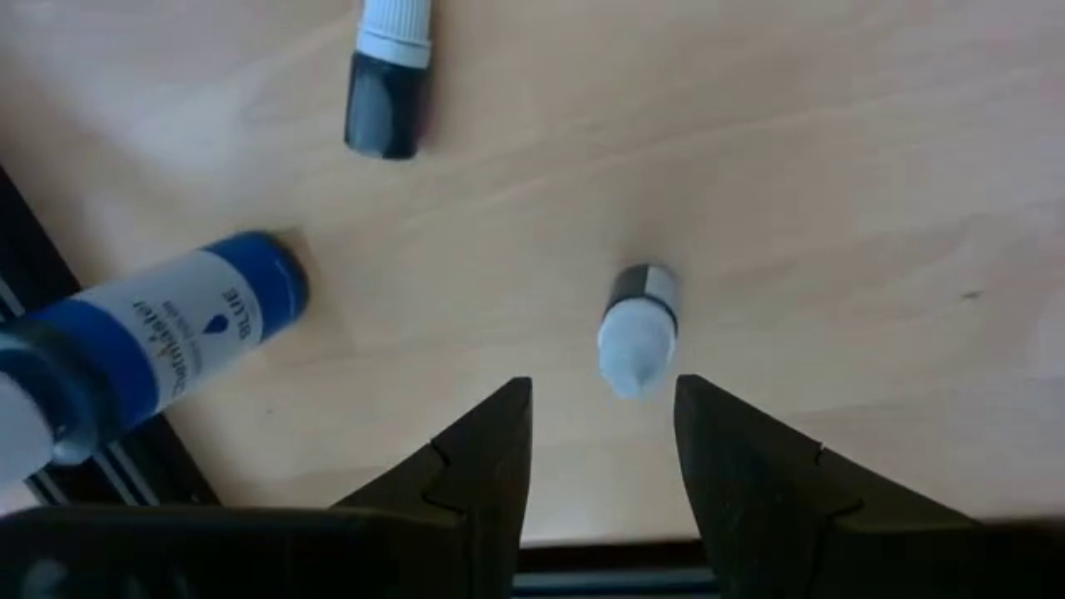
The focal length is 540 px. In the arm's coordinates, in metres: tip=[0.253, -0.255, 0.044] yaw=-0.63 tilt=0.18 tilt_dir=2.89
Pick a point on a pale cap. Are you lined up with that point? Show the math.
Pale cap: pixel (641, 325)
Going straight down, the gripper lands at: (597, 332)
Gap right in the picture ≈ 0.010 m
Gap up in the picture ≈ 0.003 m
Picture right, in the arm's axes = (cos(yaw), sin(yaw)) = (cos(-0.63), sin(-0.63)) = (0.808, -0.589)
Picture up, in the arm's axes = (-sin(yaw), cos(yaw)) = (0.589, 0.808)
Move = gap right × picture right + gap up × picture up = 0.010 × (0.808, -0.589) + 0.003 × (0.589, 0.808) = (0.010, -0.003) m
Goal = tip + move = (0.253, -0.255) + (0.010, -0.003) = (0.263, -0.258) m
Distance to move = √(0.010² + (-0.003)²) = 0.010 m
Lined up (within 0.02 m)? 0.010 < 0.02, so yes
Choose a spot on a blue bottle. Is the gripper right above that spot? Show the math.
Blue bottle: pixel (167, 343)
Going straight down, the gripper lands at: (597, 332)
Gap right in the picture ≈ -0.102 m
Gap up in the picture ≈ 0.001 m
Picture right, in the arm's axes = (cos(yaw), sin(yaw)) = (cos(-0.63), sin(-0.63)) = (0.808, -0.589)
Picture up, in the arm's axes = (-sin(yaw), cos(yaw)) = (0.589, 0.808)
Move = gap right × picture right + gap up × picture up = -0.102 × (0.808, -0.589) + 0.001 × (0.589, 0.808) = (-0.082, 0.061) m
Goal = tip + move = (0.253, -0.255) + (-0.082, 0.061) = (0.171, -0.194) m
Distance to move = √((-0.082)² + 0.061²) = 0.102 m
Lined up (within 0.02 m)? 0.102 ≥ 0.02, so no
